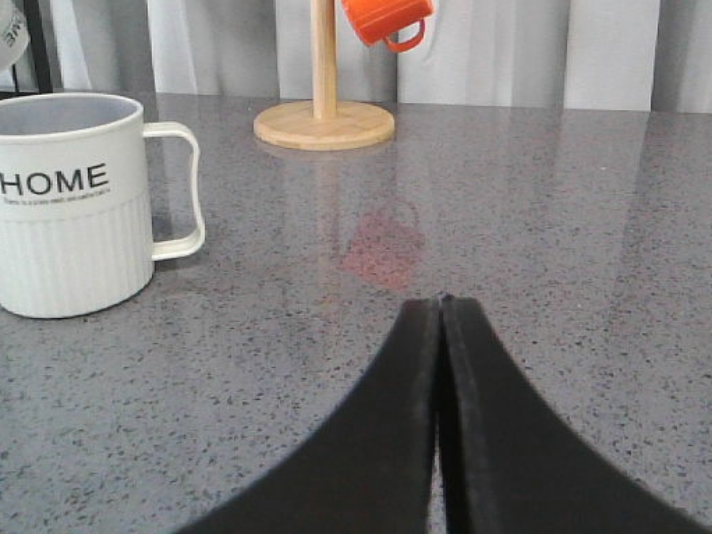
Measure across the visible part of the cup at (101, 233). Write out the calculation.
Physical size ≈ 11.8 cm
Endpoints: (101, 94), (101, 310)
Size in the image = 310 - 94 = 216 px
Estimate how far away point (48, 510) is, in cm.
23.8
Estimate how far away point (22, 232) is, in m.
0.33
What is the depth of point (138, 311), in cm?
35.5
